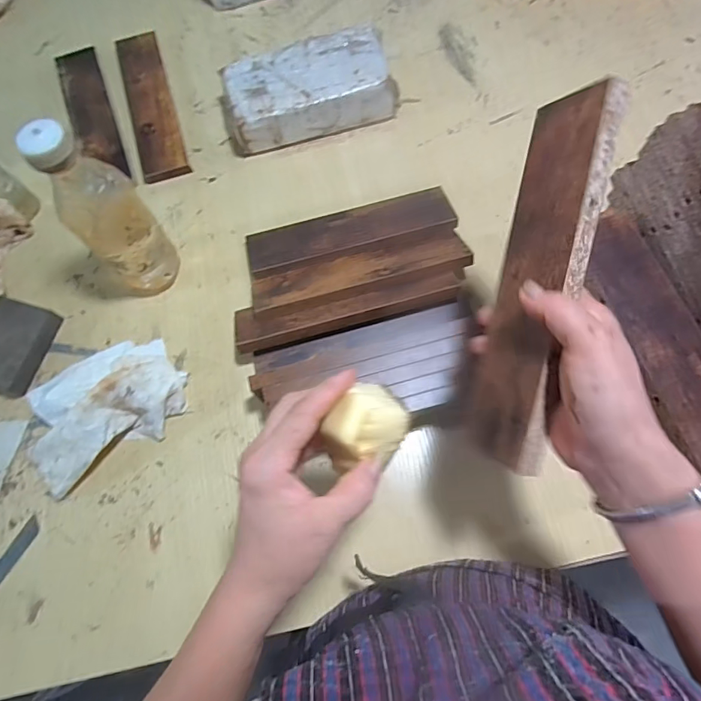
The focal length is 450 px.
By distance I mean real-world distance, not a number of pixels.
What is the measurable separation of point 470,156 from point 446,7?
269mm

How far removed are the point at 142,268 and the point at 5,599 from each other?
353 millimetres

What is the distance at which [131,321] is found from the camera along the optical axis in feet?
1.705

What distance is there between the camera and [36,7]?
665 mm

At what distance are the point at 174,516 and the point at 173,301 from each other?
0.239m

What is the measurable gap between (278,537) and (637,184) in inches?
17.90

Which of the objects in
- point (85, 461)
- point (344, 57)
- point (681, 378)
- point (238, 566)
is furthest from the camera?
point (344, 57)

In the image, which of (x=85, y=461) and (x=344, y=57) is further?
(x=344, y=57)

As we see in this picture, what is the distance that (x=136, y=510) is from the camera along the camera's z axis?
455mm

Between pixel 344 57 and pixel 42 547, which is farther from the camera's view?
pixel 344 57

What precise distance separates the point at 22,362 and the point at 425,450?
0.448 metres

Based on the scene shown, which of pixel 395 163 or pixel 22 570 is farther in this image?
pixel 395 163

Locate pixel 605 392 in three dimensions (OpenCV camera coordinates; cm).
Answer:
(13.6, 2.3, 23.8)

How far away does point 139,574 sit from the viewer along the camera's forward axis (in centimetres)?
43.9

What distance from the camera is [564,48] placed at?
62.8 centimetres

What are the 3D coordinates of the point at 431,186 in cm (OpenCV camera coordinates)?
(10.0, -20.4, 55.2)

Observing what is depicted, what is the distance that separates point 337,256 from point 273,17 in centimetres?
43.0

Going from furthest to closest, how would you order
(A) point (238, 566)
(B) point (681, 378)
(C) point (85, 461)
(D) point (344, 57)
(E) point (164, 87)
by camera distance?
(E) point (164, 87) → (D) point (344, 57) → (C) point (85, 461) → (B) point (681, 378) → (A) point (238, 566)

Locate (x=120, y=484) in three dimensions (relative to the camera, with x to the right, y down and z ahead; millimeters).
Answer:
(-239, 139, 462)

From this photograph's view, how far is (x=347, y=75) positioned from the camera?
1.799 ft

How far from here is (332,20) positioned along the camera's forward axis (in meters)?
0.656

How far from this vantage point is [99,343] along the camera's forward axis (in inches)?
20.29

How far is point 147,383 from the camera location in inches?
17.86
